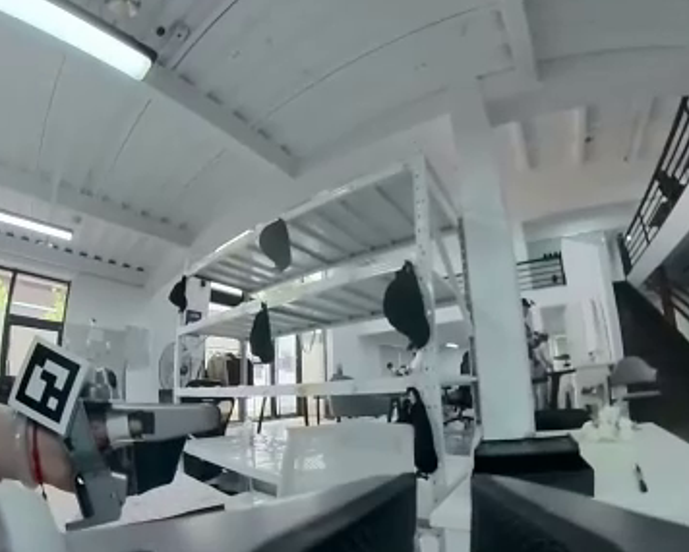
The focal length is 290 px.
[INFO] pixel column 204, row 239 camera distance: 3.6 metres
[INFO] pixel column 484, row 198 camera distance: 1.4 metres
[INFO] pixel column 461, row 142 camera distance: 1.6 metres
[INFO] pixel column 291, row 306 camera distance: 1.5 metres
